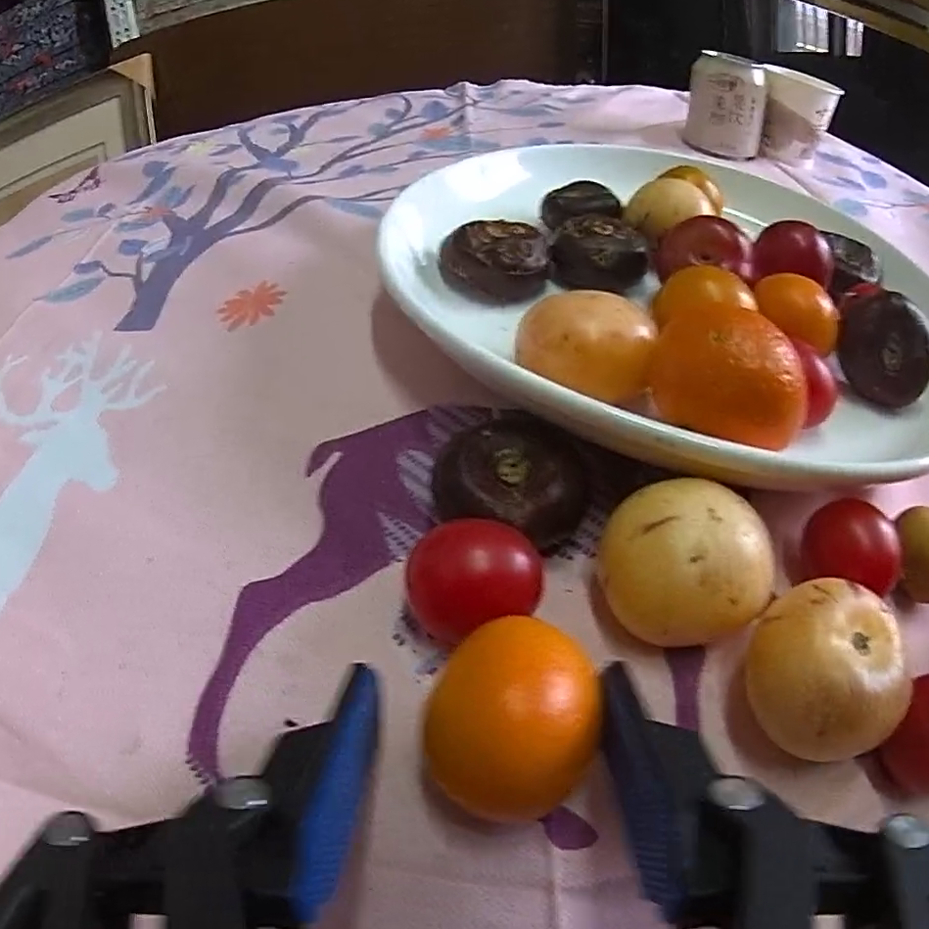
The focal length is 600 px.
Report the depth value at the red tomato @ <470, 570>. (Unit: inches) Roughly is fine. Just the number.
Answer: 5
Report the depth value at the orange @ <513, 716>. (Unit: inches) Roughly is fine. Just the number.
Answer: 4
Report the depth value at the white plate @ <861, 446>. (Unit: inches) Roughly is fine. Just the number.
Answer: 7
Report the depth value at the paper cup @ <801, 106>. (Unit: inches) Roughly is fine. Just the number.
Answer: 14
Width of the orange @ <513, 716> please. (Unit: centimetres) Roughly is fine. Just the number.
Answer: 3
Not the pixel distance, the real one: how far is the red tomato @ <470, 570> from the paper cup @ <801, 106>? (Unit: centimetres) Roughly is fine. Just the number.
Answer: 50
